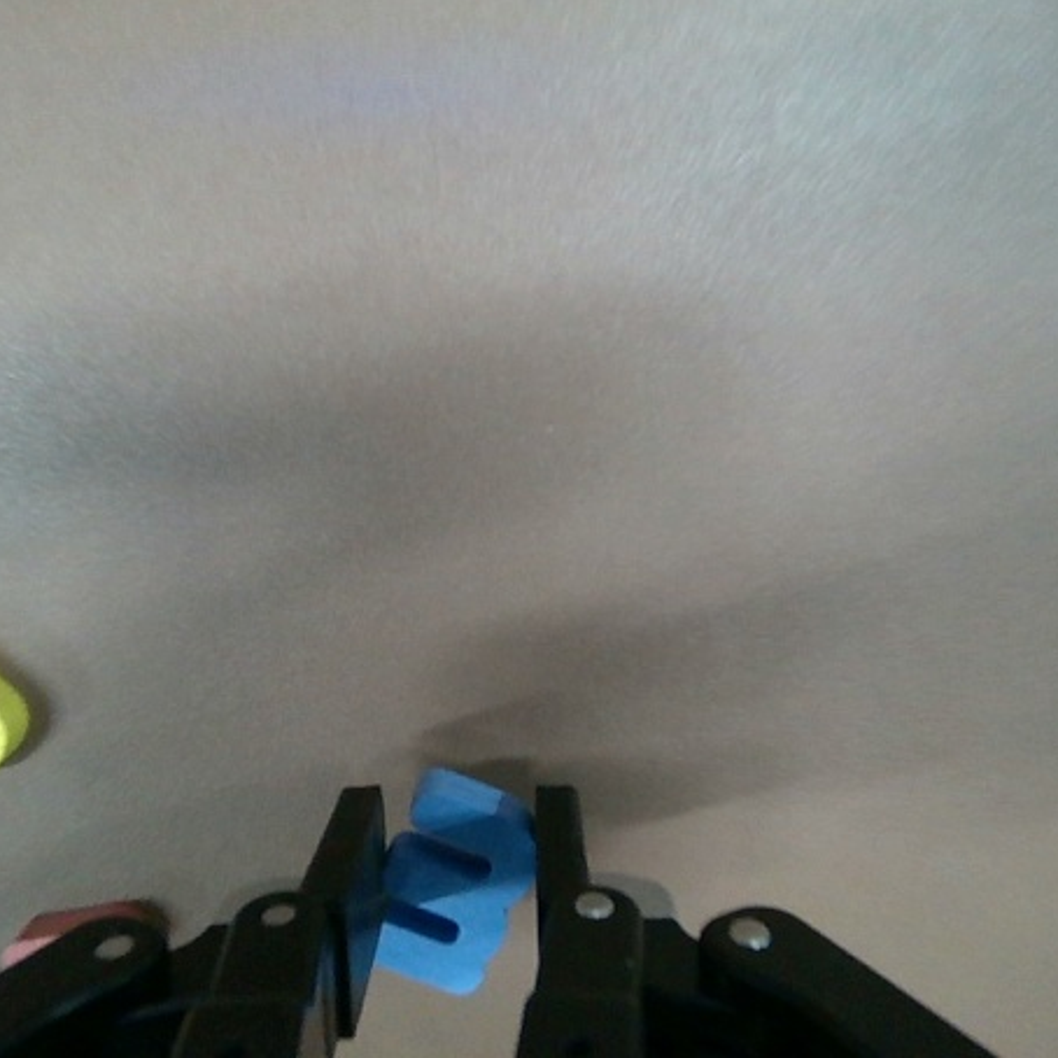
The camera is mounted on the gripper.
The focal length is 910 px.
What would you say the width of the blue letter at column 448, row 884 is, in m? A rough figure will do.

0.02 m.

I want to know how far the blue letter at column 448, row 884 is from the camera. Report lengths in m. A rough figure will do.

0.15 m.

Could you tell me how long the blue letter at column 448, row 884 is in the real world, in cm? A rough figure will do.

4 cm.

